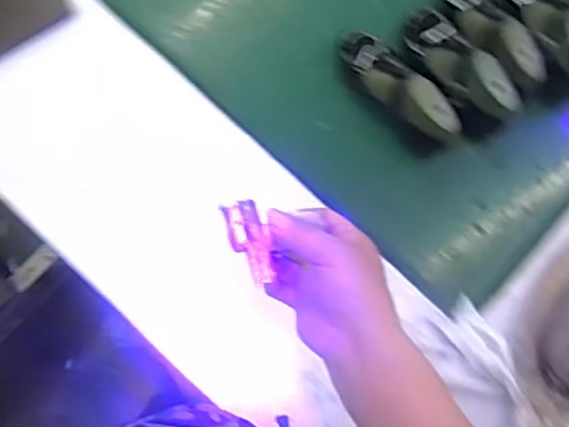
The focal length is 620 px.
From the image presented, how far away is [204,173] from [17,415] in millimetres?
976

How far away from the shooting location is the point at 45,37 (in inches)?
28.70

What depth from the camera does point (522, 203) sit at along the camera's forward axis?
2.419 ft

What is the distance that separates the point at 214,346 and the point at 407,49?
0.44 meters

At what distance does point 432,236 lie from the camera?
2.603 feet

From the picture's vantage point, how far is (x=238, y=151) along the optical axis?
711mm

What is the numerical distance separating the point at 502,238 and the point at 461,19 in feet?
0.91

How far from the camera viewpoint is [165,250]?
2.269ft

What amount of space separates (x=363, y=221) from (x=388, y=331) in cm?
41.0

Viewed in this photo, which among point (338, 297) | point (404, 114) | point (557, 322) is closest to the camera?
point (338, 297)

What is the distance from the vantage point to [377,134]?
81.3 centimetres

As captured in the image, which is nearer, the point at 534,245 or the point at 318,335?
the point at 318,335

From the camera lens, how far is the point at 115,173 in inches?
27.24

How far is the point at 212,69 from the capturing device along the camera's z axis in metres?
0.87

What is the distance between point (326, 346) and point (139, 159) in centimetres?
35.6

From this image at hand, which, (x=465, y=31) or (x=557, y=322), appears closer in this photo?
(x=557, y=322)

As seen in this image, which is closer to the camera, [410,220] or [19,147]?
[19,147]

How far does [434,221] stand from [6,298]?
0.81 m

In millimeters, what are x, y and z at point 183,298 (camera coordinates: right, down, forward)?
(-115, 98, 685)

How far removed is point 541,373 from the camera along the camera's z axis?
66.3 cm

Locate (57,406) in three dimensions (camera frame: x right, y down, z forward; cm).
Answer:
(-52.7, 44.5, 137.4)

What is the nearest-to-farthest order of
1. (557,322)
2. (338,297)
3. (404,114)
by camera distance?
(338,297) < (557,322) < (404,114)

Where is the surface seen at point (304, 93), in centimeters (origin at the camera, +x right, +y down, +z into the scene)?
(2.5, -15.9, 83.9)
